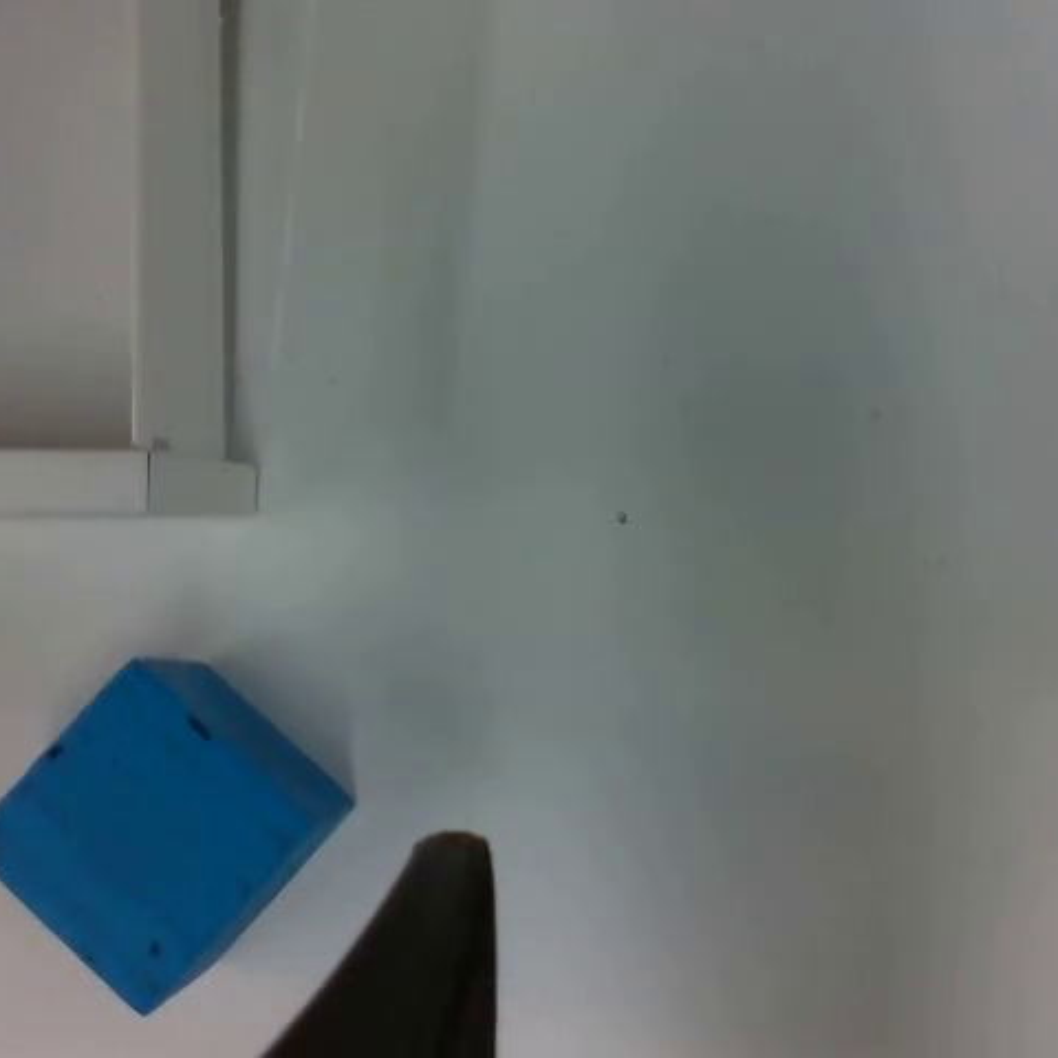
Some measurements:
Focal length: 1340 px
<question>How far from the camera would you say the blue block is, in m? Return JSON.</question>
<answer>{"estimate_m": 0.264}</answer>
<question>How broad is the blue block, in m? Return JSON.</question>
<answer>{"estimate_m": 0.062}</answer>
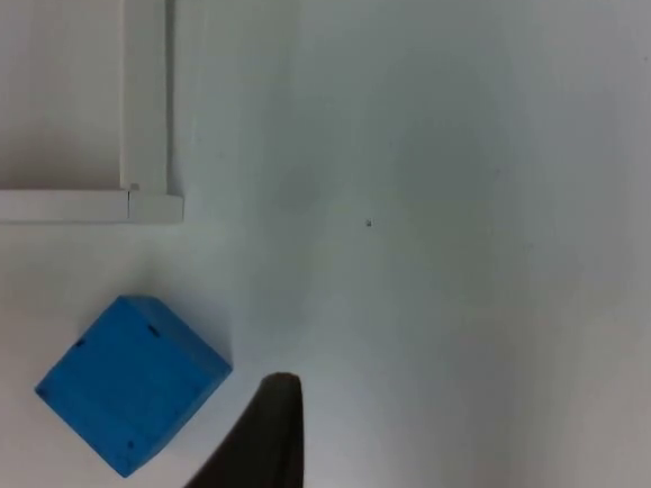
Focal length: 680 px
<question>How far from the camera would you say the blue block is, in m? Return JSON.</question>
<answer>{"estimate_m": 0.264}</answer>
